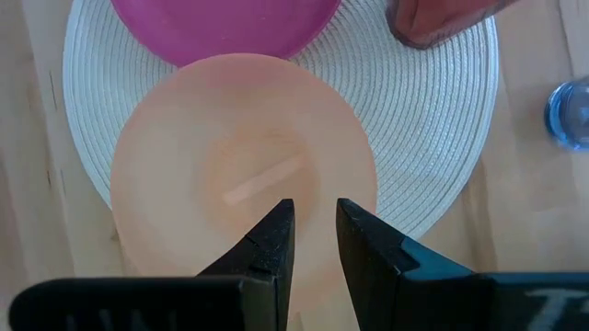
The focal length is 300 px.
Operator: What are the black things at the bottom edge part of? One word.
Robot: Gripper
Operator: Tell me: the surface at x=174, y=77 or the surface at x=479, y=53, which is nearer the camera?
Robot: The surface at x=174, y=77.
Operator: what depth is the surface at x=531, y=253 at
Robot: Approximately 25.6 centimetres.
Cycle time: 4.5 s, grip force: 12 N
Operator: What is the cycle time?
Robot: The cycle time is 4.5 s.
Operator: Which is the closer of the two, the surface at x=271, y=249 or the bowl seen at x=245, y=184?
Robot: The surface at x=271, y=249.
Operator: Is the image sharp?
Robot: No, the image looks somewhat soft and blurry.
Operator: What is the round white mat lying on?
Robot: A light wooden surface
